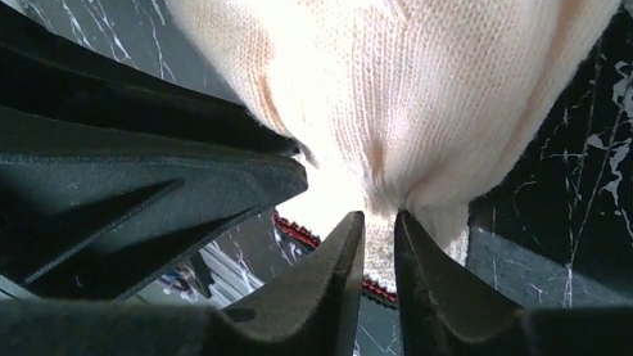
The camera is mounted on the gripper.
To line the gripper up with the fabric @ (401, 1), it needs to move 0.5 cm right.
